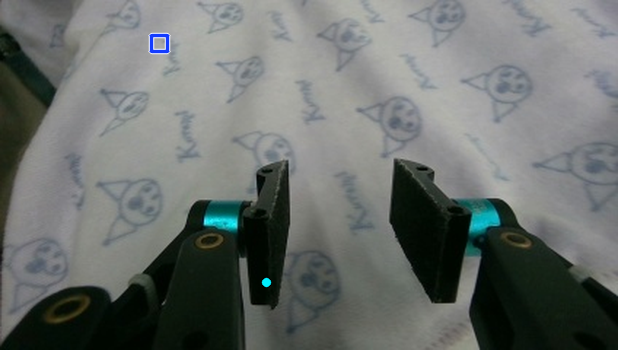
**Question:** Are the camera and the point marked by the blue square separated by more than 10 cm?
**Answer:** Yes.

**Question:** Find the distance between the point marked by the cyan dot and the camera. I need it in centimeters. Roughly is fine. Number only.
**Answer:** 8

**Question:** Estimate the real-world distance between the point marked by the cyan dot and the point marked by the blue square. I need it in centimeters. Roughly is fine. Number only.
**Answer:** 19

